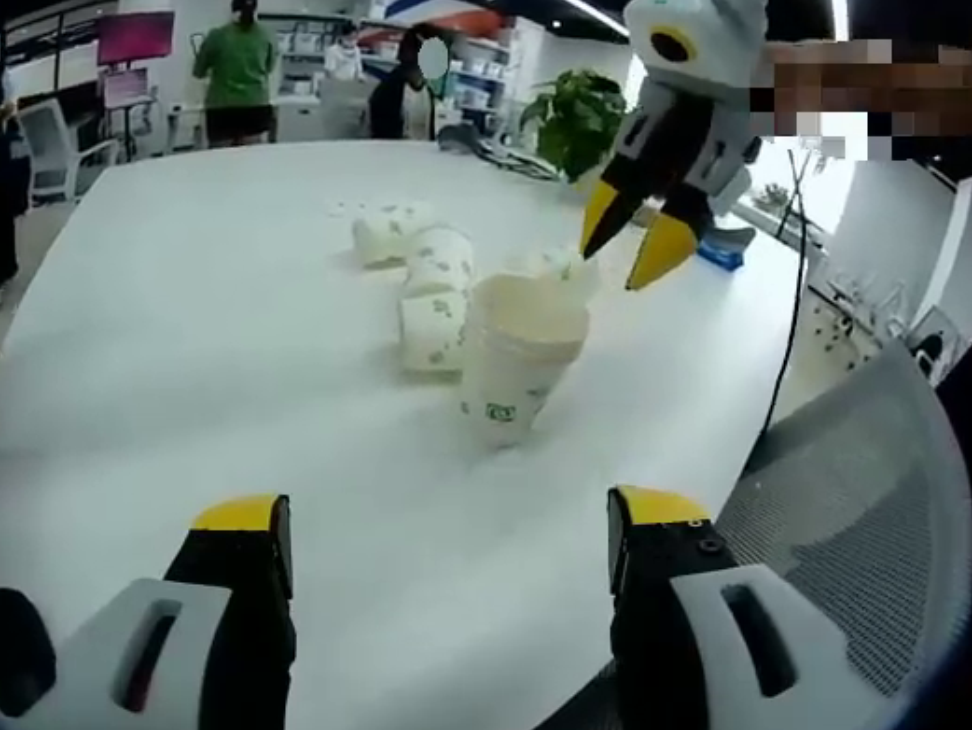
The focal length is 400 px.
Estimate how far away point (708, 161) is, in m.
0.174
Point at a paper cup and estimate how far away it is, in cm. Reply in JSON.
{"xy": [506, 336], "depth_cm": 20.7}
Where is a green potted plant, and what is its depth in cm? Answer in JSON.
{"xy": [577, 116], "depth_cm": 75.2}
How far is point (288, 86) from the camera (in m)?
3.811
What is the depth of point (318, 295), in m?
0.373
